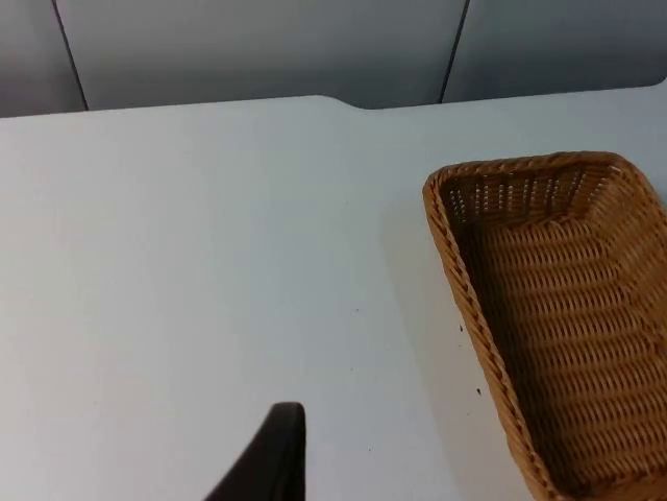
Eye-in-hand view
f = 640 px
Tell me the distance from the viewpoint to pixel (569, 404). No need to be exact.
Roughly 49 cm
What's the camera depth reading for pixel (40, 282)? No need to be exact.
Roughly 53 cm
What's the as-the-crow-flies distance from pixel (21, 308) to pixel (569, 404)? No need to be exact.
Roughly 43 cm
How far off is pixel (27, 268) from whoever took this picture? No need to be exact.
Roughly 54 cm
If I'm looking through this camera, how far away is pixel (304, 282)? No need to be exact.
Roughly 54 cm
